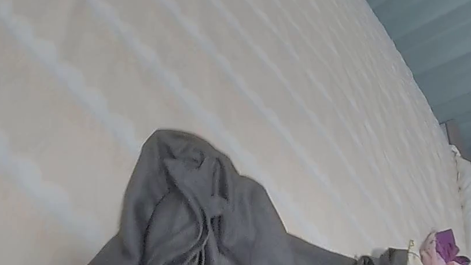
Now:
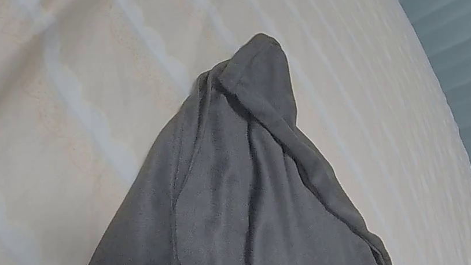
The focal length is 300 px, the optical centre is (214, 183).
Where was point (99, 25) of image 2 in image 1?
out of view
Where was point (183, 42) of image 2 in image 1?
[53, 23]
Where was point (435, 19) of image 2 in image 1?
out of view
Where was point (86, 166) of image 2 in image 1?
out of view
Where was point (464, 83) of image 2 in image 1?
[413, 28]
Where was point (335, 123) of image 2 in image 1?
[245, 77]
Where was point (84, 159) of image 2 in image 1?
out of view
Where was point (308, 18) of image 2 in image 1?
out of view
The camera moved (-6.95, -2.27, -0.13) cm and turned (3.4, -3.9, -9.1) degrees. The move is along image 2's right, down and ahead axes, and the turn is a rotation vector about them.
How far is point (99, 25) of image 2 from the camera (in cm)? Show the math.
Match in image 1: out of view, so can't triangulate
Depth ≈ 18.2 cm
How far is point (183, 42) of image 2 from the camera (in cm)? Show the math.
Match in image 1: (53, 23)
Lens distortion: too large to triangulate
Depth ≈ 22.4 cm
